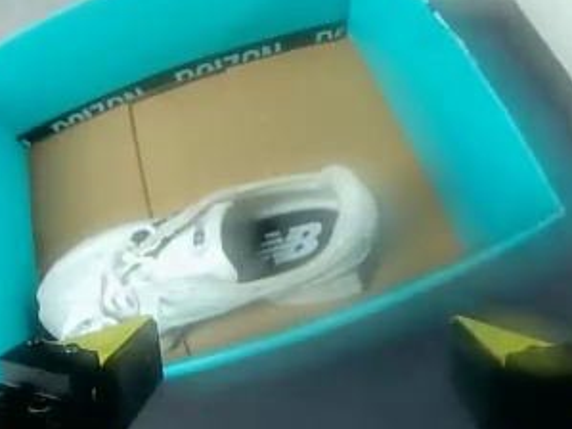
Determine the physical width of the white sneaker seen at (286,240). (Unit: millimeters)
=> Just about 73 millimeters.
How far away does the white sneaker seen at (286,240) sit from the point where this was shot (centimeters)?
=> Roughly 29.4 centimeters.
